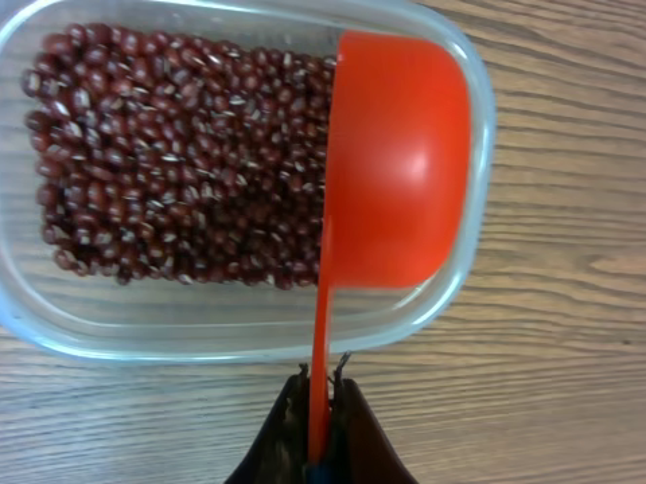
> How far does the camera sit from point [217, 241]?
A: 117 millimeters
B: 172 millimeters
B
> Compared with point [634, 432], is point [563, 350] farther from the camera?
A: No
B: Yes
A
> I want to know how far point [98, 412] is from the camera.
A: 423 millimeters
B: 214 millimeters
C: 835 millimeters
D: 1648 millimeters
B
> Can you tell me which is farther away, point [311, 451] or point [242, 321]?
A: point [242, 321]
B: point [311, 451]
A
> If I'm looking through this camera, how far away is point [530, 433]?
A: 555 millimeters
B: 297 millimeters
B
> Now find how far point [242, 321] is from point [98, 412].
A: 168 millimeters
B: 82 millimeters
B
